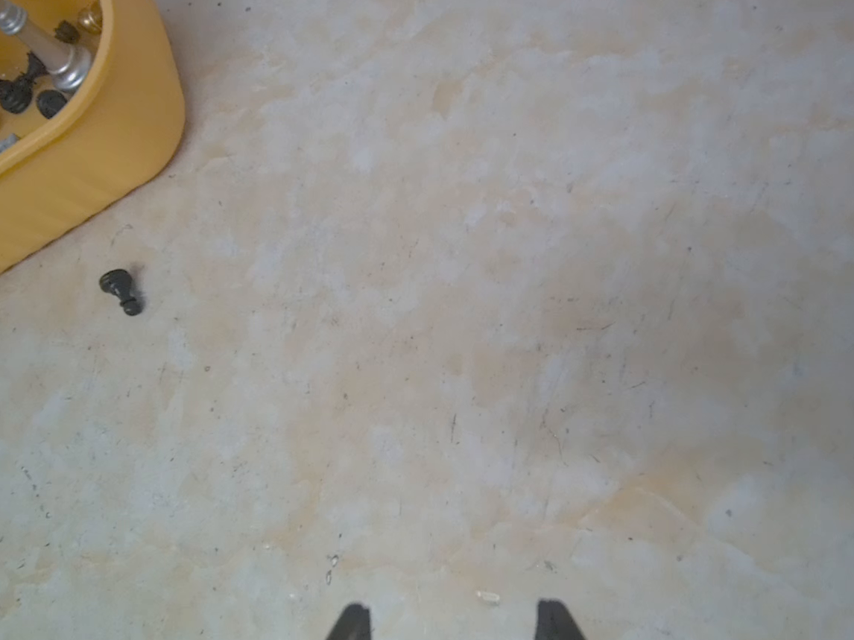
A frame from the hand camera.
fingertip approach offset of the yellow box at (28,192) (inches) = 7.7
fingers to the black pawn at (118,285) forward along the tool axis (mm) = 188
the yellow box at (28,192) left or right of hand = left
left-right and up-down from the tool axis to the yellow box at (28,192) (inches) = left 8.8 and up 1.1
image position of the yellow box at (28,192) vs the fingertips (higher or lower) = higher
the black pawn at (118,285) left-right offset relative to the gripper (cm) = left 18.6
